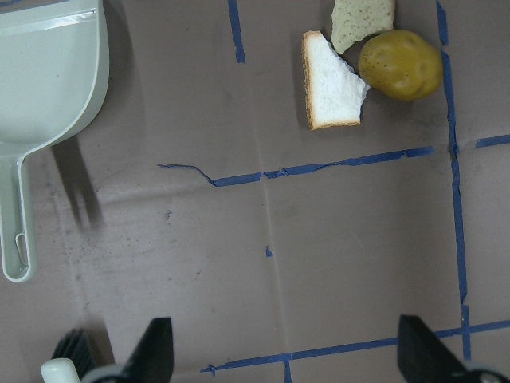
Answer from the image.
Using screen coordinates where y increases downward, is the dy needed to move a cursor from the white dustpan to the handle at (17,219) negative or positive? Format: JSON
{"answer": "positive"}
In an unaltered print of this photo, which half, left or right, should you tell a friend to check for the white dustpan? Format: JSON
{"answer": "left"}
